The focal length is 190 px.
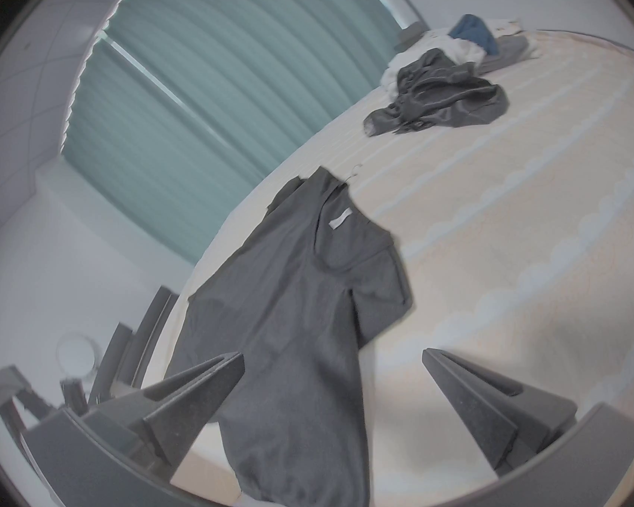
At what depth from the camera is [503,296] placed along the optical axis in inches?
3.14

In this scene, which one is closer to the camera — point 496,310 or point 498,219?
point 496,310

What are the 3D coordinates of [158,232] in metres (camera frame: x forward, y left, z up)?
(2.056, 2.017, 0.274)

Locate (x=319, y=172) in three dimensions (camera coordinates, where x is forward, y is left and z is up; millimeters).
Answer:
(332, -4, 146)

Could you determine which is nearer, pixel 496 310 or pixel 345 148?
pixel 496 310

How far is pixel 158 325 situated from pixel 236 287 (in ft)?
7.40

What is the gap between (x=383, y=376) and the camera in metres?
0.10

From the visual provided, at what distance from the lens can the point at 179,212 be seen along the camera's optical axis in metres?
1.90

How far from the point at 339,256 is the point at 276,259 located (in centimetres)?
12.9

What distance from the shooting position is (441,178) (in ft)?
0.55

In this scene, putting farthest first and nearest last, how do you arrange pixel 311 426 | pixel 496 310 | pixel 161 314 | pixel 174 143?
pixel 161 314 → pixel 174 143 → pixel 311 426 → pixel 496 310

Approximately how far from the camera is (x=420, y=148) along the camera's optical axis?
0.740 ft

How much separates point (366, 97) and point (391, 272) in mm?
1198

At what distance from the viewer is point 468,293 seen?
97 mm

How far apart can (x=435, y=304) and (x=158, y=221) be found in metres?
2.75

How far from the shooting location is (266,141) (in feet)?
4.84

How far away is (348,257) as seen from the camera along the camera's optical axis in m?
0.19

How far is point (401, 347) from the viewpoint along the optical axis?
0.11m

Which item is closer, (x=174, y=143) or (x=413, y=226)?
(x=413, y=226)

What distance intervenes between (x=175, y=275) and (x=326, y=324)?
2732 mm

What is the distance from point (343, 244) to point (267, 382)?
0.16m

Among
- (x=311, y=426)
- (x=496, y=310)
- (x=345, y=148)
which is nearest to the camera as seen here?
(x=496, y=310)

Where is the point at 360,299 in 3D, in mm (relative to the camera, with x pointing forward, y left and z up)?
(146, -34, -36)
